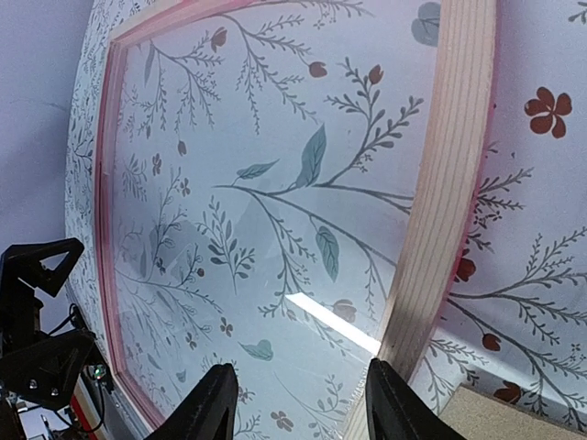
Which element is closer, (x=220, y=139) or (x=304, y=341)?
(x=304, y=341)

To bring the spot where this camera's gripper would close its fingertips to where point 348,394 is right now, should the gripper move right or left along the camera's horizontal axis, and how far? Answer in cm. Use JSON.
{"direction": "right", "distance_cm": 2.4}

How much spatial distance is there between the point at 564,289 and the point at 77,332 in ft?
0.847

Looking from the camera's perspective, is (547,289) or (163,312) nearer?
(547,289)

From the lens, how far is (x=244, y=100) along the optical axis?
0.153m

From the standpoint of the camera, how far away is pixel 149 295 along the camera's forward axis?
0.833 ft

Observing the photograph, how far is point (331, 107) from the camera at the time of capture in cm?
12.2

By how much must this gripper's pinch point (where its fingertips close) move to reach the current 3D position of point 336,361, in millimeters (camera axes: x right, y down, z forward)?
(18, 14, 40)

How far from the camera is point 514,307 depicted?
0.085m

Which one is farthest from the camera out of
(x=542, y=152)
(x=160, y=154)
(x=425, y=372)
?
(x=160, y=154)

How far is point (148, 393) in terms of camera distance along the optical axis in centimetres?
31.0

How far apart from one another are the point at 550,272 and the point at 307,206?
0.100 meters

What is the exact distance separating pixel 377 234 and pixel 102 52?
410mm

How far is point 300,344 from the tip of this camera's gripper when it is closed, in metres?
0.054

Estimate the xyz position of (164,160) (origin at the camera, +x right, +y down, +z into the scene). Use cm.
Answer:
(-9.4, -4.1, 21.0)

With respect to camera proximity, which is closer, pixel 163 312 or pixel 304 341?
pixel 304 341

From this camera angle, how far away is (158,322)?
0.816 feet

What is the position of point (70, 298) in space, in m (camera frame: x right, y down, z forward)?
(-0.517, 0.184, 0.574)

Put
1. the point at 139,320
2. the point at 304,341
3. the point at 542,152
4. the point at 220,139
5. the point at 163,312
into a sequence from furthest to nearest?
the point at 139,320, the point at 163,312, the point at 220,139, the point at 304,341, the point at 542,152

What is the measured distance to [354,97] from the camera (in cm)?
11.5

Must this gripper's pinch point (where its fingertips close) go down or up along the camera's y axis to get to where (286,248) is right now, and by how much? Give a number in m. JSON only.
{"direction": "up", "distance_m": 0.038}

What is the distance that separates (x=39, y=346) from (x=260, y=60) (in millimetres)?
226

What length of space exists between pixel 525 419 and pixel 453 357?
4.0cm

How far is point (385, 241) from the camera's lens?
11.4 centimetres

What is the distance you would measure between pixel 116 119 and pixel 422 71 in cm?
28.8

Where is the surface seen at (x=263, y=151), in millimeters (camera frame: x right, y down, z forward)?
(-15, -32, 148)

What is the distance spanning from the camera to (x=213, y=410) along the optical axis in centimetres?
7.2
